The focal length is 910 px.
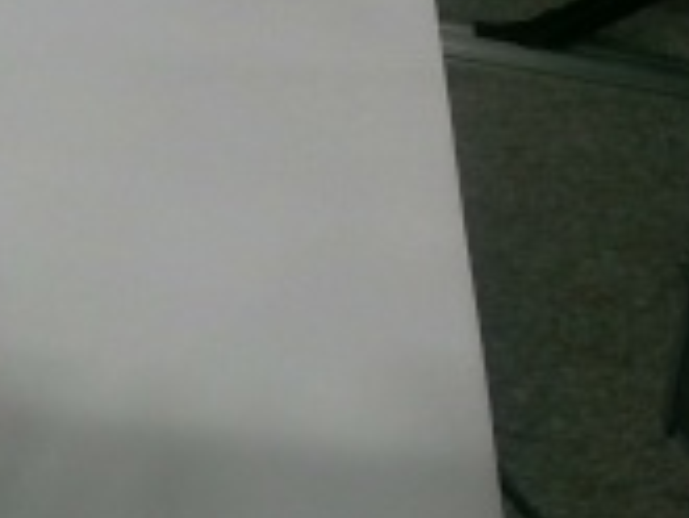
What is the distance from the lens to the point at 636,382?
1.039 metres

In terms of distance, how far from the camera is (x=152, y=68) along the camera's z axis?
0.185 m

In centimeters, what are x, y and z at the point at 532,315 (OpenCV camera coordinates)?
(21.0, 6.4, 107.5)

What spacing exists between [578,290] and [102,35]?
985 mm

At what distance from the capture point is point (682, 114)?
1.389m

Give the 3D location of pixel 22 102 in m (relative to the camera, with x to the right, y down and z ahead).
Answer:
(-0.063, -0.031, 0.171)

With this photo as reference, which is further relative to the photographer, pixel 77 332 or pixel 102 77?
pixel 102 77

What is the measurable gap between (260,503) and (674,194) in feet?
4.028

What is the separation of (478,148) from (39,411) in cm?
116.2

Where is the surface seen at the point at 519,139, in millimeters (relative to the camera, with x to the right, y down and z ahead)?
(235, -164, 1282)

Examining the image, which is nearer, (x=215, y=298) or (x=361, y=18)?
(x=215, y=298)

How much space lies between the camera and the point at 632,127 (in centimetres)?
134.6

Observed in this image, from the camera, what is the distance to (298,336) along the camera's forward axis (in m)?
0.148

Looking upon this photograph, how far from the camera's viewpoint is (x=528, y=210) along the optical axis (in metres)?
1.192

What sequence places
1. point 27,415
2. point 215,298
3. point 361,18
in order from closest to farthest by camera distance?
point 27,415, point 215,298, point 361,18

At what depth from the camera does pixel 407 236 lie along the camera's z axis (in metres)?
0.167

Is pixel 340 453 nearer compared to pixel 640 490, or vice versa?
pixel 340 453

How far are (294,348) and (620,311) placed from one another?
3.323 feet

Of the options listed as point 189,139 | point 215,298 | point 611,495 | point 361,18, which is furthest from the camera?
point 611,495

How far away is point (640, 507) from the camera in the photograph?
93.4cm

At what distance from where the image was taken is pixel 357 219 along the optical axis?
0.548ft

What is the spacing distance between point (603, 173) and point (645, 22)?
40.5 cm
